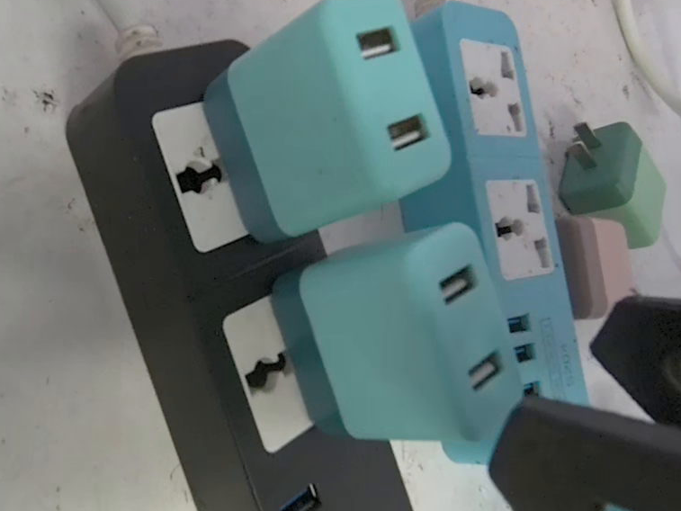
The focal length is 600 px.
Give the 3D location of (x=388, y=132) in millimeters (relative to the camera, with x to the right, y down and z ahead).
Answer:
(8, -23, 131)

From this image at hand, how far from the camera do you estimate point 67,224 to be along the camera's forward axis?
0.151m

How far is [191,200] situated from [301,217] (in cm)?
2.8

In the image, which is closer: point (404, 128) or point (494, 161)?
point (404, 128)

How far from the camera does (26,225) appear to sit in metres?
0.143

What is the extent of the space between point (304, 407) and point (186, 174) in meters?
0.064

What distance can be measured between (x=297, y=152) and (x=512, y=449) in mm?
68

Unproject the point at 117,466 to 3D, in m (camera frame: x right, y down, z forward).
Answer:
(-0.059, 0.052, 0.151)

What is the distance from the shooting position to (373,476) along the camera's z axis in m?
0.173

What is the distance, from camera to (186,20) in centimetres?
19.0

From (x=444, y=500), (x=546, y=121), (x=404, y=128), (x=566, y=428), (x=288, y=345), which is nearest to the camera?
(x=566, y=428)

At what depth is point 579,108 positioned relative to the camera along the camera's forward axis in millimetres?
366

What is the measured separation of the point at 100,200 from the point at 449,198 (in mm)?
131

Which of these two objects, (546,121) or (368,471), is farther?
(546,121)

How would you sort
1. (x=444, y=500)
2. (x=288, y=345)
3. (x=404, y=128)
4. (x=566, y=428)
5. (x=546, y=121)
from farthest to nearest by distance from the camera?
(x=546, y=121) → (x=444, y=500) → (x=288, y=345) → (x=404, y=128) → (x=566, y=428)

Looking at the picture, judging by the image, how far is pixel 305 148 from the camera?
133mm

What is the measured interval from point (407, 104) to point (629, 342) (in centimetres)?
7.1

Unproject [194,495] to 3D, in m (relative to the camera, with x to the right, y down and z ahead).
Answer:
(-0.041, 0.063, 0.165)

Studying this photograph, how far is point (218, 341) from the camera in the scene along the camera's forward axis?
14.5 centimetres

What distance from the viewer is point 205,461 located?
156 mm

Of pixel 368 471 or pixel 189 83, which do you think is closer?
pixel 189 83

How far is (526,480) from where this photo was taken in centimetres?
10.6

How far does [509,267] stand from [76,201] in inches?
6.05
